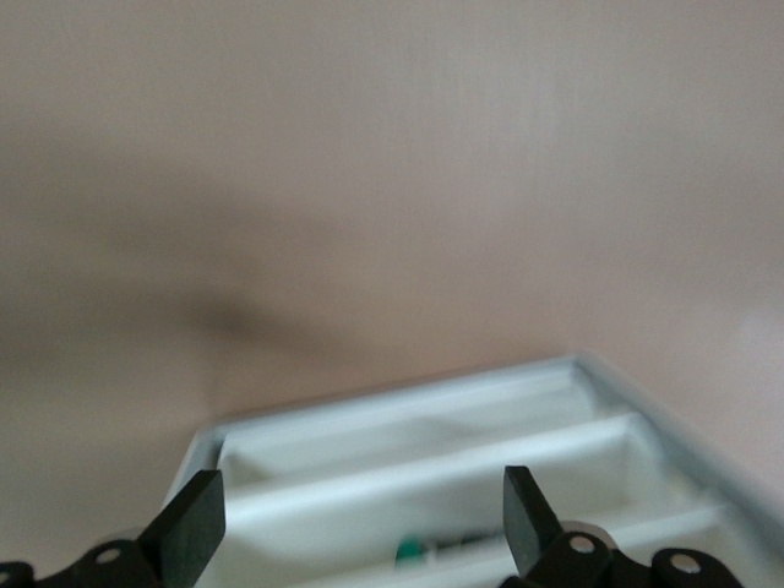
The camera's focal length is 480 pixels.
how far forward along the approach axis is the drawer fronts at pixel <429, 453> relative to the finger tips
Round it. 10 centimetres
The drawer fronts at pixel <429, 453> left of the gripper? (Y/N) N
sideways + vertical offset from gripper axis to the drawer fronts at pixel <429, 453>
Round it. right: 3 centimetres and down: 3 centimetres
